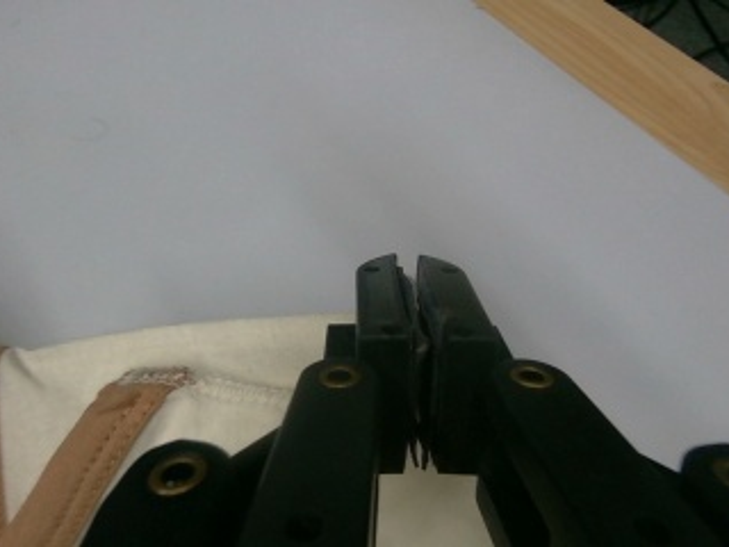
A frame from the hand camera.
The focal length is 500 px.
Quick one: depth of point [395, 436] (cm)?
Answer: 8.1
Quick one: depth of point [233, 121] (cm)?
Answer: 25.6
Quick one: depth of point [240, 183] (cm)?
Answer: 23.6
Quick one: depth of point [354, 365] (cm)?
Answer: 7.6
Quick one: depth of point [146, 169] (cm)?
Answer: 24.0
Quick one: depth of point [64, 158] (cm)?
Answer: 24.3
